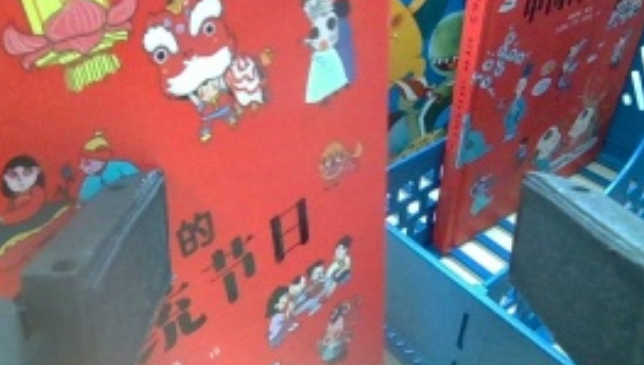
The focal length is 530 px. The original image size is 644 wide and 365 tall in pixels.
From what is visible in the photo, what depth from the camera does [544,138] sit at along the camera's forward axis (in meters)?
0.357

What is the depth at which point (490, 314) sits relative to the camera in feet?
0.711

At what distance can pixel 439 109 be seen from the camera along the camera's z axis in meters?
0.401

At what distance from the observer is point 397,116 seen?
0.381 m

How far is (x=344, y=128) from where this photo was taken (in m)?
0.154

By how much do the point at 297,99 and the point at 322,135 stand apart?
0.016 metres

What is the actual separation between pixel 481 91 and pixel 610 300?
222 mm

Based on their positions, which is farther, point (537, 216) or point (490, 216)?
point (490, 216)

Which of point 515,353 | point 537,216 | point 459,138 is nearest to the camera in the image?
point 537,216

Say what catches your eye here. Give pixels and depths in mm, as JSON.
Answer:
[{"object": "blue rack", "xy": [632, 182], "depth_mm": 287}]

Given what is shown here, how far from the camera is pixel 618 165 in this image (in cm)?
41.9

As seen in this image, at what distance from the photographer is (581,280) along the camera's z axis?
0.084 metres

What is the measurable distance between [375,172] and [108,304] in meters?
0.117

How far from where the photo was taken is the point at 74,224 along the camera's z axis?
7.2cm

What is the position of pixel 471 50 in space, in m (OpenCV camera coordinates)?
(0.074, -0.066, 0.268)

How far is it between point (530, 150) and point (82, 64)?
1.037ft

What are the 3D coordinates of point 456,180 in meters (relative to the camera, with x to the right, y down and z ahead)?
(0.078, -0.002, 0.316)

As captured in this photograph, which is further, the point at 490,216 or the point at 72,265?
the point at 490,216
